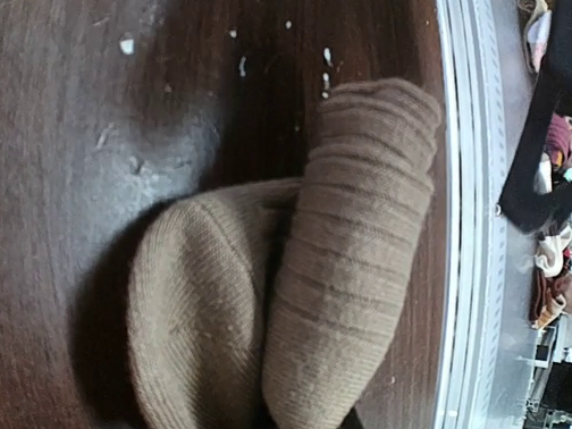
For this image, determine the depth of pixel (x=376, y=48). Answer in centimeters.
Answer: 13.3 centimeters from the camera.
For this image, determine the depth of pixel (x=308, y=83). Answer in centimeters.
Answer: 10.6 centimeters from the camera.
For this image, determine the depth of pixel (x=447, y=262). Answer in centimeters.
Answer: 18.8 centimeters from the camera.
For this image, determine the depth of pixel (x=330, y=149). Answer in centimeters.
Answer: 7.4 centimeters from the camera.
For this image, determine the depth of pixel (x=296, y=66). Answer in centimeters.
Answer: 10.2 centimeters from the camera.
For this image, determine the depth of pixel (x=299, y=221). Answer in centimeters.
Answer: 7.5 centimeters from the camera.
